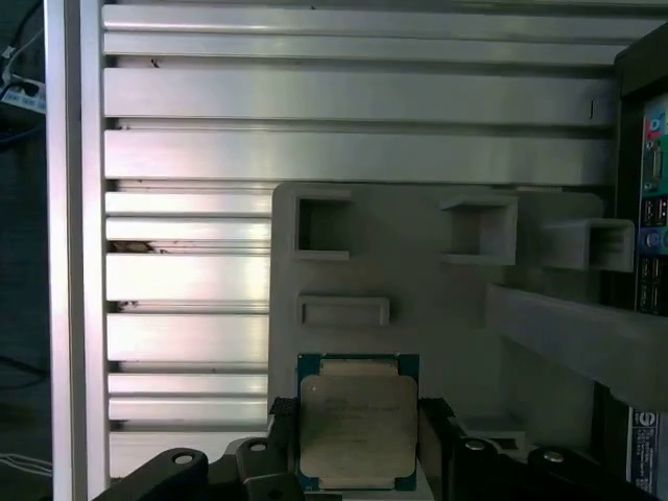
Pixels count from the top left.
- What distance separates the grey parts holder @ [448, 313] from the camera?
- approximately 0.269 m
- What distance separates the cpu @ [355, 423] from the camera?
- approximately 0.144 m
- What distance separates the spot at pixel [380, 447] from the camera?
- approximately 0.144 m
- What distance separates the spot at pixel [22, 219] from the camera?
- approximately 1.064 m
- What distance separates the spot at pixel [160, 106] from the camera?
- approximately 0.264 m
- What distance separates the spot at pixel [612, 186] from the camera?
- approximately 0.270 m
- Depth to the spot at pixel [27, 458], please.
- approximately 1.110 m
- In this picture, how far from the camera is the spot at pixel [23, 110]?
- approximately 1.030 m
